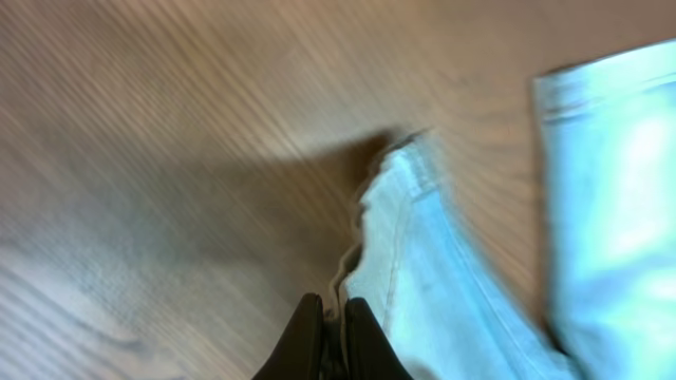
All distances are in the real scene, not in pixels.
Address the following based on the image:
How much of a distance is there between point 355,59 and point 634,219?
0.287m

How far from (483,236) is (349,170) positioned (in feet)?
0.405

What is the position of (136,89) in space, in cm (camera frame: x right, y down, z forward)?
(-11.5, -5.8, 19.3)

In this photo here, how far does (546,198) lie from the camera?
0.280m

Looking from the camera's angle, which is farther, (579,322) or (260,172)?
(579,322)

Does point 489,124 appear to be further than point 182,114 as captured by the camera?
Yes

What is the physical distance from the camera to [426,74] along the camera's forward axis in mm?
237

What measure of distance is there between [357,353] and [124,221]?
0.619 ft

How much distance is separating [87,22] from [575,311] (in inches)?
16.18

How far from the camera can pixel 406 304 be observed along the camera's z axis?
0.257 m

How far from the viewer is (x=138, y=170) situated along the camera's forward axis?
19.9cm

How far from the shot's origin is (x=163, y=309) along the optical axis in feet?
0.703

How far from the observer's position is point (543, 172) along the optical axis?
10.85 inches

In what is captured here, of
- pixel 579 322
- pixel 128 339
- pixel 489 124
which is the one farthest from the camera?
pixel 579 322

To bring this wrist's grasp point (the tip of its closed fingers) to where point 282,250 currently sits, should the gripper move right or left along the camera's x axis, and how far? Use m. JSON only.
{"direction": "left", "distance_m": 0.037}

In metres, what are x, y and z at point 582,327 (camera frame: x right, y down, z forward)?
(0.214, 0.120, 0.298)

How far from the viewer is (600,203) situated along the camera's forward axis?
29.2cm

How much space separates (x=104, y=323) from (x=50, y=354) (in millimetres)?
33

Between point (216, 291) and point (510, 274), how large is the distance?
0.753ft

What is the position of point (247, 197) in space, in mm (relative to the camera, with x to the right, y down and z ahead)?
(-58, 4, 217)

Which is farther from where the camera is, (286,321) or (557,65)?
(557,65)

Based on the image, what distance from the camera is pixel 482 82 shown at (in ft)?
0.819

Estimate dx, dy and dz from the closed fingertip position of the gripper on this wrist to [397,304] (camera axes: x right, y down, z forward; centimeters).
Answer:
(4.4, 5.0, 15.9)

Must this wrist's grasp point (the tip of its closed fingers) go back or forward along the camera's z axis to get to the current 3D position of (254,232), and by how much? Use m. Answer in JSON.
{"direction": "forward", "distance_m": 0.126}

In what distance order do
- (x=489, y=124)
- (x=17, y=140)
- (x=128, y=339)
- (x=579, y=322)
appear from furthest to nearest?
1. (x=579, y=322)
2. (x=489, y=124)
3. (x=128, y=339)
4. (x=17, y=140)

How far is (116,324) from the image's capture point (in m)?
0.208

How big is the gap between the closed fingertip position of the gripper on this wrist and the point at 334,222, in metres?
0.140
